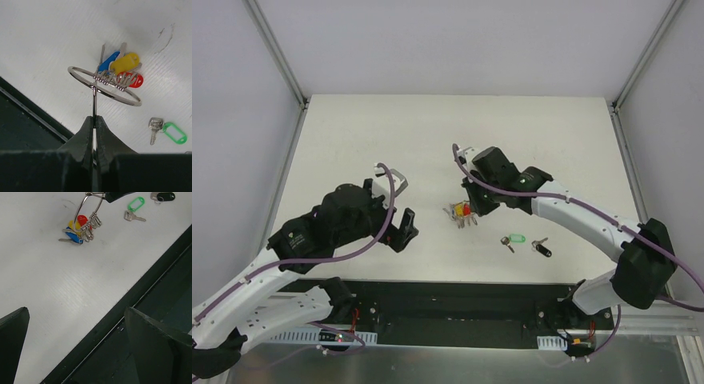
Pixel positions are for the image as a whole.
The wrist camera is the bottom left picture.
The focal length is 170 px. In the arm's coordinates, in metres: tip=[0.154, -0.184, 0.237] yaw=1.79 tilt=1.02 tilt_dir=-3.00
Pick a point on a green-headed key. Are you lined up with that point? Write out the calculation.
Green-headed key: pixel (135, 204)
Going straight down, the gripper lands at: (65, 312)
Error right in the image ≈ 0.160 m
Error up in the image ≈ 0.256 m
Image right, in the arm's axes = (cos(yaw), sin(yaw)) = (cos(1.79), sin(1.79)) = (-0.217, 0.976)
Image up, in the arm's axes = (-sin(yaw), cos(yaw)) = (-0.976, -0.217)
Move = error right * image right + error up * image up = 0.160 * (-0.217, 0.976) + 0.256 * (-0.976, -0.217) = (-0.285, 0.101) m
Target = tip + move = (0.154, -0.184) + (-0.285, 0.101) = (-0.131, -0.083) m
Distance to move = sqrt((-0.285)^2 + 0.101^2) = 0.302 m
Lined up (within 0.02 m)? 0.302 >= 0.02, so no
